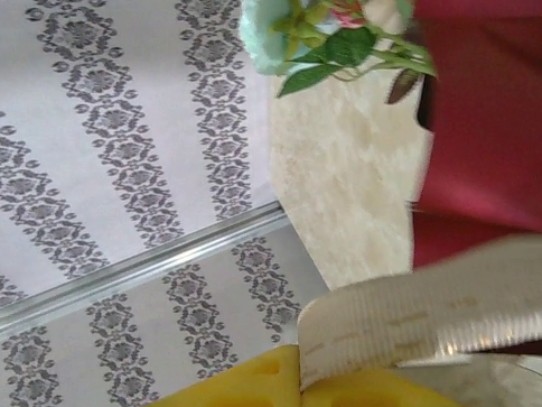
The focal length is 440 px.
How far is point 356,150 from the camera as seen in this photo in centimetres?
42.9

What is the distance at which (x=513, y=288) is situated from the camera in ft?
0.248

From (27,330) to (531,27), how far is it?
84.5 centimetres

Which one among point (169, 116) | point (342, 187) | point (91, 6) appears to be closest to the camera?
point (91, 6)

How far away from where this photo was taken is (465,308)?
0.249 feet

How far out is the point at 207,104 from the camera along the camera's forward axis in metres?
0.582

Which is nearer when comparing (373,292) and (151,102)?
(373,292)

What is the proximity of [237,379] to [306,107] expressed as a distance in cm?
45.3

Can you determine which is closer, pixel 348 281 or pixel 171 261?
pixel 348 281

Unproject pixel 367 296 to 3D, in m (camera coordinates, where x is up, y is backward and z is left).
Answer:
(-0.018, -0.083, -0.018)

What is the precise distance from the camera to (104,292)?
2.573 ft

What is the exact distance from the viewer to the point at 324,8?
27.7cm

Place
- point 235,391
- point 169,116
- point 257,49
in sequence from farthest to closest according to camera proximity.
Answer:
1. point 169,116
2. point 257,49
3. point 235,391

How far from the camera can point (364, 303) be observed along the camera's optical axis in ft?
0.269

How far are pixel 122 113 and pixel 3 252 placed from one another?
290mm

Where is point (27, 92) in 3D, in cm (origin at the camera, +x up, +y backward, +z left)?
(11.4, -46.5, 25.1)

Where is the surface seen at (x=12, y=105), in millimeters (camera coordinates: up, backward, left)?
(101, -469, 268)

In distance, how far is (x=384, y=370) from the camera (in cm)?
7.8

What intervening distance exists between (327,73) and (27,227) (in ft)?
1.781

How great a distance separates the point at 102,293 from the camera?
784 mm

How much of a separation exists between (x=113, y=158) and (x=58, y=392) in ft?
1.300

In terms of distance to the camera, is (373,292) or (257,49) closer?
(373,292)

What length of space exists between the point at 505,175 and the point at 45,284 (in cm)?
79.5
